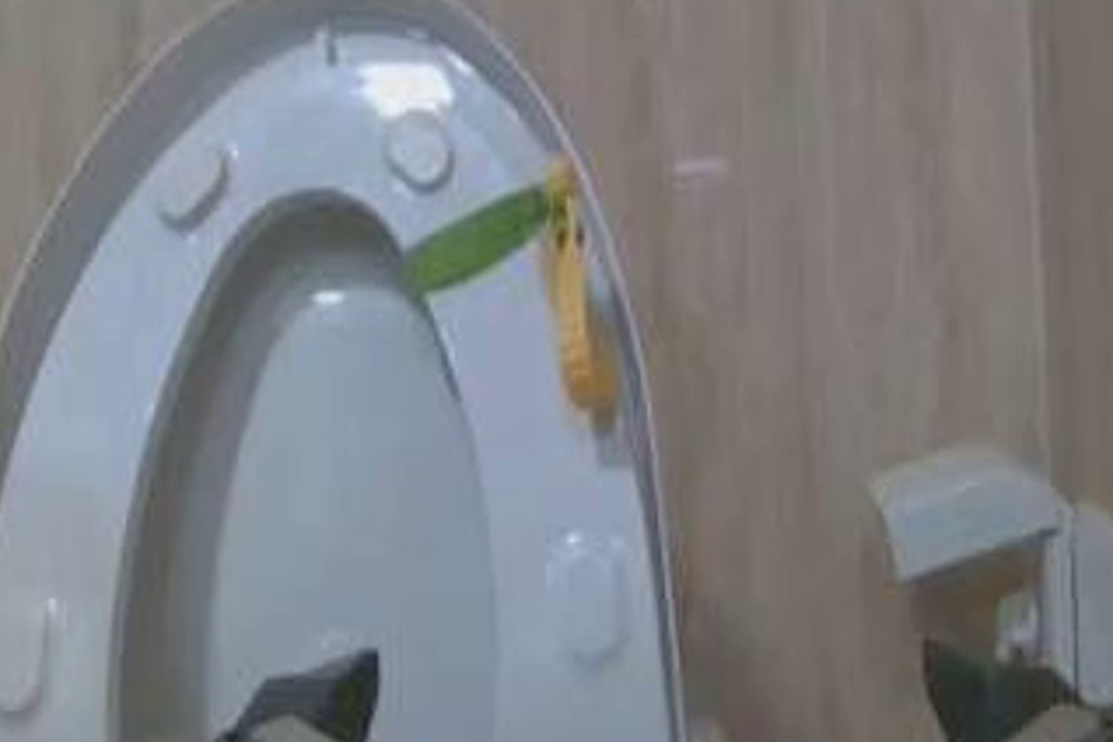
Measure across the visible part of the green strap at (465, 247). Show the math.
True span ≈ 7.8 cm
Edges: (411, 275), (546, 207)
Span in pixels = sqrt((546 - 411)^2 + (275 - 207)^2) = 151 px
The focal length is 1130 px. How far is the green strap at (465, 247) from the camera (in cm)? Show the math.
Distance from the camera = focal length * true span / span in pixels = 1130 * 7.8 / 151 = 58.4 cm
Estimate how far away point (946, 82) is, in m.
0.885
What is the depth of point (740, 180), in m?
0.901
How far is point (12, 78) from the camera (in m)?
0.927
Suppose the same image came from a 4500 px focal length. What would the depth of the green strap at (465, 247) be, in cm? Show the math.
Distance from the camera = focal length * true span / span in pixels = 4500 * 7.8 / 151 = 232.5 cm
